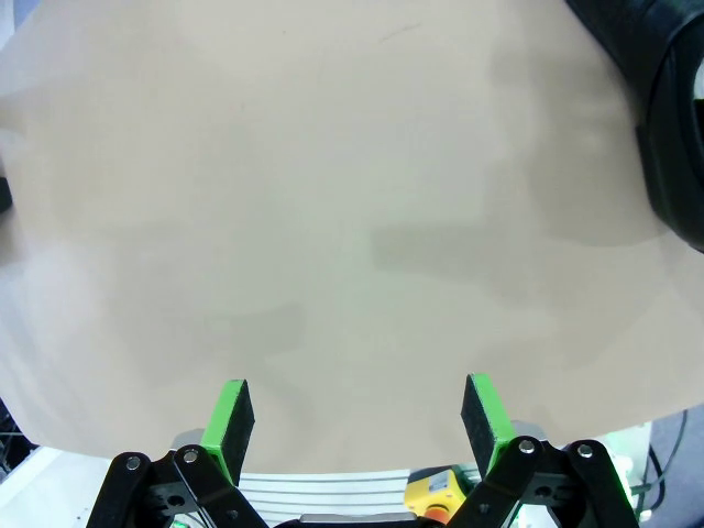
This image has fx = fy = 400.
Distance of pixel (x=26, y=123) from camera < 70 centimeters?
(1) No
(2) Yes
(2) Yes
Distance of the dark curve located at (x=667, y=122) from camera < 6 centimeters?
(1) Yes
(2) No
(2) No
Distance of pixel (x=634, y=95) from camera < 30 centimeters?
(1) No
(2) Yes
(2) Yes
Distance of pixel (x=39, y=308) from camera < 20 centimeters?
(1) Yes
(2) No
(2) No
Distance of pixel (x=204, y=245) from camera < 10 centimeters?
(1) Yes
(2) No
(2) No
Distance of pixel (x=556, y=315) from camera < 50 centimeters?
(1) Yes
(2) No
(1) Yes
